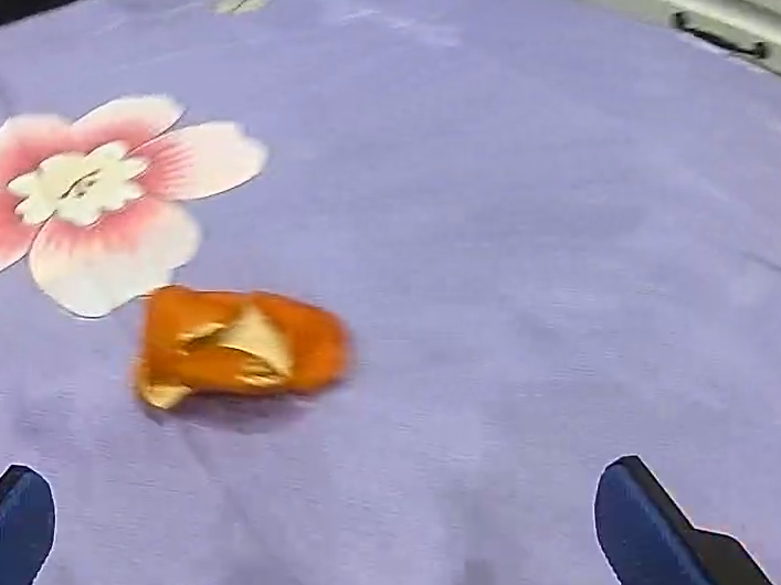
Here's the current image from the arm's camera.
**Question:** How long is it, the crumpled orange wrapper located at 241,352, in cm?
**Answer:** 5.9cm.

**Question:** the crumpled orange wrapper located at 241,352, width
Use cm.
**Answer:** 3.0cm.

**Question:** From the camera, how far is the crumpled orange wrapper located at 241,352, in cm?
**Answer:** 18.2cm.

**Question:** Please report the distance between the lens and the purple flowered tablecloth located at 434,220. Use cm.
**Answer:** 24.6cm.

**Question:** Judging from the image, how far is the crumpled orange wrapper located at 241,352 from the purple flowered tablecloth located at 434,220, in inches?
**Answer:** 3.9in.

